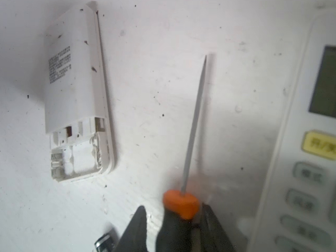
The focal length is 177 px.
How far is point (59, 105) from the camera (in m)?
0.13
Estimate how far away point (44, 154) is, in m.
0.15
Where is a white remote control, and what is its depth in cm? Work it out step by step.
Position in the image: (75, 89)
Edges: (64, 13), (84, 177)
Size in the image = √((84 − 64)² + (177 − 13)²) = 165 px
True size ≈ 12.0 cm
Distance from the camera = focal length × true size / size in the image = 177 × 12.0 / 165 = 12.9 cm
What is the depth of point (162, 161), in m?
0.11
